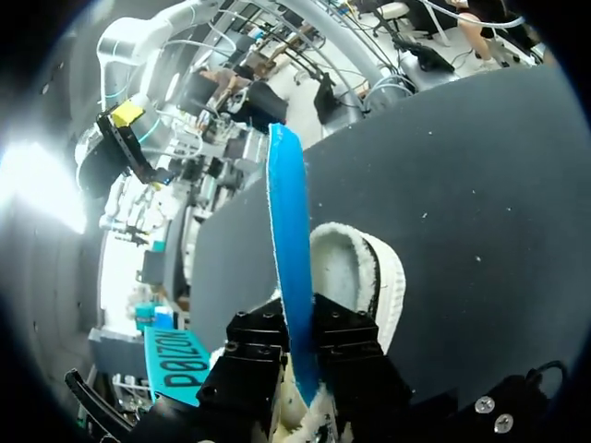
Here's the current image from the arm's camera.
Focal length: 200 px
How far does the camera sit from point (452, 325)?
The depth is 9 centimetres.
